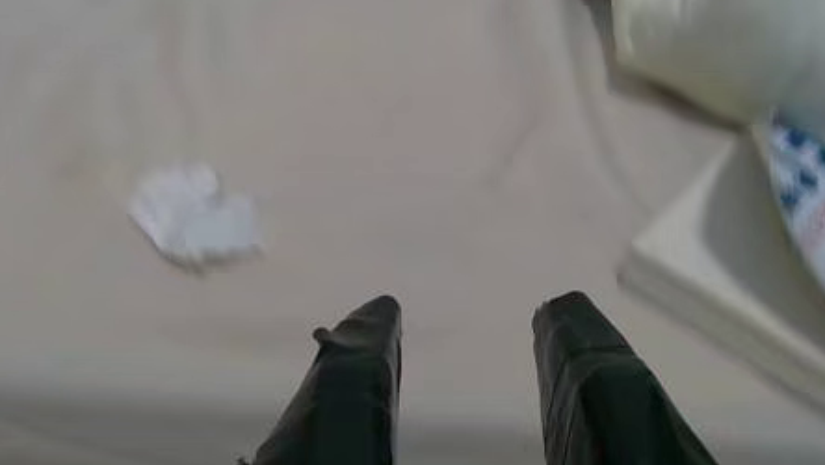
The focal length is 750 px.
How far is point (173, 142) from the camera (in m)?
0.39
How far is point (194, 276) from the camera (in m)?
0.33
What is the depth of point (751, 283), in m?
0.32
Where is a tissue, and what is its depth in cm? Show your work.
Pixel: (196, 214)
Edge pixels: (141, 230), (252, 200)
Apparent size = √((252 - 141)² + (230 - 200)²) = 115 px
Actual size ≈ 5.2 cm
Distance from the camera = focal length × actual size / apparent size = 750 × 5.2 / 115 = 33.9 cm
